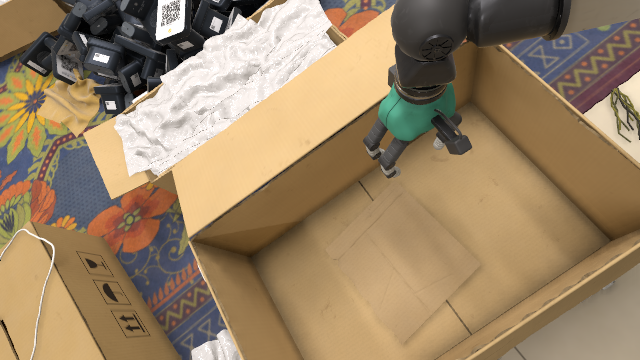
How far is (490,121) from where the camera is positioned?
0.866m

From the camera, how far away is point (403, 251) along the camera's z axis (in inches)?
32.58

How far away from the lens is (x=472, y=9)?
0.335 meters

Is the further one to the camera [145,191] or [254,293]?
[145,191]

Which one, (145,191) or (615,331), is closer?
(615,331)

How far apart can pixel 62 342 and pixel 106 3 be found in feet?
2.913

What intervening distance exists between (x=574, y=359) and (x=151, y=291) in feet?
3.028

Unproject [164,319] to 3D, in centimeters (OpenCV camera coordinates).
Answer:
(-37.6, 33.8, 94.7)

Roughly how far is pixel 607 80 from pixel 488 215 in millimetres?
389

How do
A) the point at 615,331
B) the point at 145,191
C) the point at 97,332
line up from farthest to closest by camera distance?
1. the point at 145,191
2. the point at 97,332
3. the point at 615,331

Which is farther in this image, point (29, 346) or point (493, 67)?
point (29, 346)

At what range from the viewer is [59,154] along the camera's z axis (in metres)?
1.226

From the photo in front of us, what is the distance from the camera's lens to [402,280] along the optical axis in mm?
810

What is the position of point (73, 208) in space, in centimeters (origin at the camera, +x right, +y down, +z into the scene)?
(-71.8, 8.3, 114.0)

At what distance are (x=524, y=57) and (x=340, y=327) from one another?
28.85 inches

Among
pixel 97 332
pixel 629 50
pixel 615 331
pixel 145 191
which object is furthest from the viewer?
pixel 145 191

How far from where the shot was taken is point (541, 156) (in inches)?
30.11

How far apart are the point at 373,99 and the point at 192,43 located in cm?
54.6

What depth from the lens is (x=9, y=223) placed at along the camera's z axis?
1.193 metres

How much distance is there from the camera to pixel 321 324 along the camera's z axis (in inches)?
32.75

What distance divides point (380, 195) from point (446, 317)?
0.930 feet

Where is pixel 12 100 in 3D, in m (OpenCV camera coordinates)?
(-1.082, -0.280, 1.376)

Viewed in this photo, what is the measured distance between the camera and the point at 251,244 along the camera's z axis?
34.31 inches
